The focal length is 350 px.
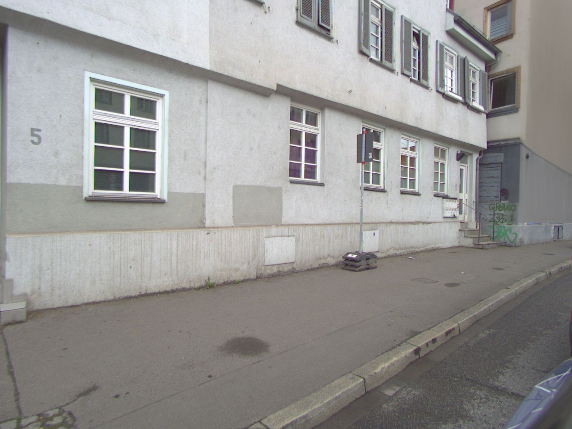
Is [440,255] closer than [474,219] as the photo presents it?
Yes

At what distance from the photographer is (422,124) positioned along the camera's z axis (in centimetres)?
1064

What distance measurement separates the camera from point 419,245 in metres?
11.0

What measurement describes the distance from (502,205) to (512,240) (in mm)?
1316

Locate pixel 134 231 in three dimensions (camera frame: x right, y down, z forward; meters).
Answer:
(-2.18, 0.23, 4.98)

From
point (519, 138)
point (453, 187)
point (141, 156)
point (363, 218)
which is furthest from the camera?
point (519, 138)

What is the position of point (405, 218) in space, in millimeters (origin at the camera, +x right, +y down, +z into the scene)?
(3441, 104, 10568)

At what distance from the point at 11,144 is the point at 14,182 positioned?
0.45 metres

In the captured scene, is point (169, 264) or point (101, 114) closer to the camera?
point (101, 114)

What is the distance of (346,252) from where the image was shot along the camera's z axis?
8.45 metres

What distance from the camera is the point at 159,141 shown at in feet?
18.0

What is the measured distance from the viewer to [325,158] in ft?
26.5

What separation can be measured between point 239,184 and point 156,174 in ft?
5.00

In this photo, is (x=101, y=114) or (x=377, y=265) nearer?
(x=101, y=114)

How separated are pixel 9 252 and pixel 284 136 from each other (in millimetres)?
4942

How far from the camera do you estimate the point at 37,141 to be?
14.0ft

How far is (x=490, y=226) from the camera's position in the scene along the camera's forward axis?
1470 cm

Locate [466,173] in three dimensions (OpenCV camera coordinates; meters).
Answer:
(6.78, -1.49, 13.90)

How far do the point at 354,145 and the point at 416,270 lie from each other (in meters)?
3.15

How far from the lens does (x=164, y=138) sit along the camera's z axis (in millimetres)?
5483

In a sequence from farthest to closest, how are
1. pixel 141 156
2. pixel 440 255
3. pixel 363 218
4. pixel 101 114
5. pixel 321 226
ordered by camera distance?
pixel 440 255, pixel 363 218, pixel 321 226, pixel 141 156, pixel 101 114

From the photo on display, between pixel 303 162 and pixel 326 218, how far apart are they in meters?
1.35

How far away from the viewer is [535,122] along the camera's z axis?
14295 millimetres
